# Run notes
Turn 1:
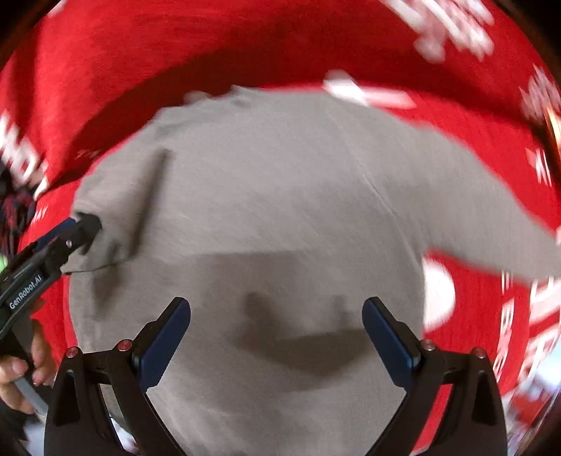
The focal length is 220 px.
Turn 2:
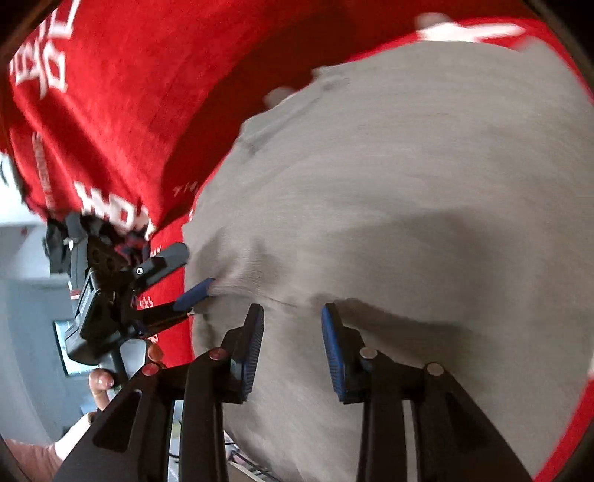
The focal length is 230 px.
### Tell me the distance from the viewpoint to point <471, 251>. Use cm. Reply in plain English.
The camera is separated from point <471, 251> by 9.3 centimeters.

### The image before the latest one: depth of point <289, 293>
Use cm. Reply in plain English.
The distance between the lens and point <289, 293> is 16.3 centimeters.

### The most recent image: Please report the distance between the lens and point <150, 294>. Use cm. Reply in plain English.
Measured from the camera, point <150, 294> is 56.8 centimeters away.

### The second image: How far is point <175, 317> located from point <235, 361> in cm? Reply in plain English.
The distance from point <175, 317> to point <235, 361> is 19.5 centimeters.

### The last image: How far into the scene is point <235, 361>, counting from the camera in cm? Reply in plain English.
The depth of point <235, 361> is 7.6 centimeters.

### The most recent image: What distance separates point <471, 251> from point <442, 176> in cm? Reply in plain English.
Between point <471, 251> and point <442, 176>, the distance is 4.6 centimeters.

